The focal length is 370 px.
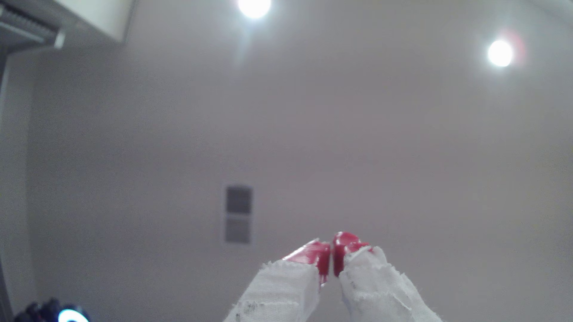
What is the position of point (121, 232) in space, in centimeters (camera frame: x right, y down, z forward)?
(-82.9, 29.7, 149.7)

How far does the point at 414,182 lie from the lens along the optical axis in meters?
1.388

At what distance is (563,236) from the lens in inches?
52.53

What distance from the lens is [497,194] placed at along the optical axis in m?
1.360

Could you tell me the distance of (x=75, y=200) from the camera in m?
1.514

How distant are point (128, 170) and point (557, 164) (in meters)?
1.989

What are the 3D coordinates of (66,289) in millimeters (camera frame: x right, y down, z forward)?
(-1332, 692, 1554)

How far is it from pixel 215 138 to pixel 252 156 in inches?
6.71

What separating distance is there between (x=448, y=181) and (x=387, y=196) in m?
0.266

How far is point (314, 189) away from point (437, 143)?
52.2cm

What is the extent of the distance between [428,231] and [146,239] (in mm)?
1204

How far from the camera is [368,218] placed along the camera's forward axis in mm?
1407

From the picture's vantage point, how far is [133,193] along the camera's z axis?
1482mm

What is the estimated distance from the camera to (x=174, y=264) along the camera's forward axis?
4.863 ft

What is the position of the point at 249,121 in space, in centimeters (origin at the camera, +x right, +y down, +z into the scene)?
(-19.9, -18.3, 142.7)

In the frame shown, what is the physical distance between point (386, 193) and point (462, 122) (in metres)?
0.434

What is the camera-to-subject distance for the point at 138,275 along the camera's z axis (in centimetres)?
150.1

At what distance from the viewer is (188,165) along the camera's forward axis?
4.775ft
